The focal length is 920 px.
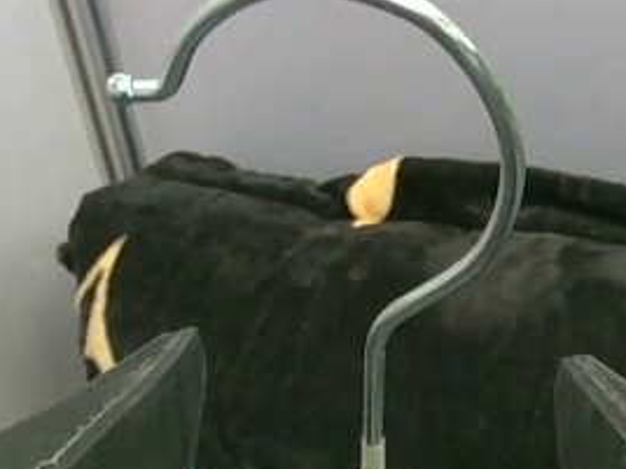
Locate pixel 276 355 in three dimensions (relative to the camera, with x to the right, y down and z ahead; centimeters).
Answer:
(-1.9, 6.5, 48.8)

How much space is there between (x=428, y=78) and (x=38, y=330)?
1.205 ft

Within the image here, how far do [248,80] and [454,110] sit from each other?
0.161 m

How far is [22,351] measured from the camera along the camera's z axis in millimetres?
725

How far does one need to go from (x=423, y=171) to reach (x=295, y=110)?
17.2cm

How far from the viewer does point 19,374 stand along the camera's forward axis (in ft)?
2.381

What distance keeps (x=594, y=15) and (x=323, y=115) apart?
0.210 meters

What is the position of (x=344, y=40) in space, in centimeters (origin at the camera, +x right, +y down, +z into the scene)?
(2.2, -13.2, 62.3)

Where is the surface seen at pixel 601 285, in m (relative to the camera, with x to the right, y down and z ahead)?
(0.143, 0.025, 0.443)

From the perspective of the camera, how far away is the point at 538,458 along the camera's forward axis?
16.04 inches

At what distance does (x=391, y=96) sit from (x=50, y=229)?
29.3 centimetres

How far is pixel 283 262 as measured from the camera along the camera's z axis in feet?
1.718

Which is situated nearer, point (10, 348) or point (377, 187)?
point (377, 187)

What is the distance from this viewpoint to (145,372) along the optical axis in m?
0.125

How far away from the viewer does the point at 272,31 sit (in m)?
0.648

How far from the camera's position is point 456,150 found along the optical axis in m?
0.619

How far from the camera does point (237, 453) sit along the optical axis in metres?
0.482

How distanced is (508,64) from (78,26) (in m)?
0.330

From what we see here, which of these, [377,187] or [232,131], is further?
[232,131]

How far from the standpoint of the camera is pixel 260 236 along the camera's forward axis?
1.795 ft
